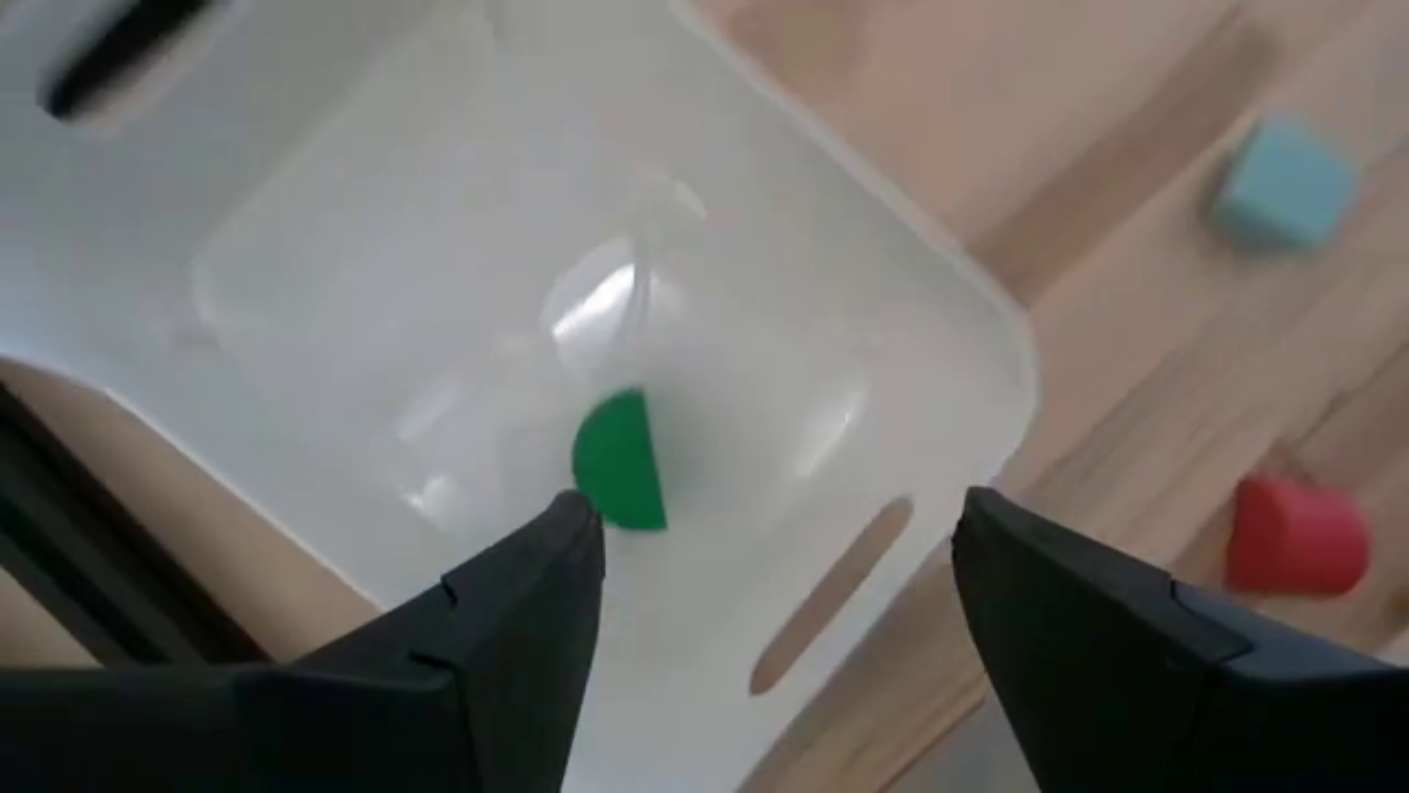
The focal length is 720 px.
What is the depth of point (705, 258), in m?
0.221
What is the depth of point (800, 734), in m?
0.226
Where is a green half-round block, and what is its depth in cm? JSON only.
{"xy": [613, 452], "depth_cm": 21.8}
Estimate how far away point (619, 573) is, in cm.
22.0
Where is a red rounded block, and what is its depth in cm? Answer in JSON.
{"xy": [1300, 542], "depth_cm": 22.2}
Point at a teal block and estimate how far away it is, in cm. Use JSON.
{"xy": [1284, 199], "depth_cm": 22.4}
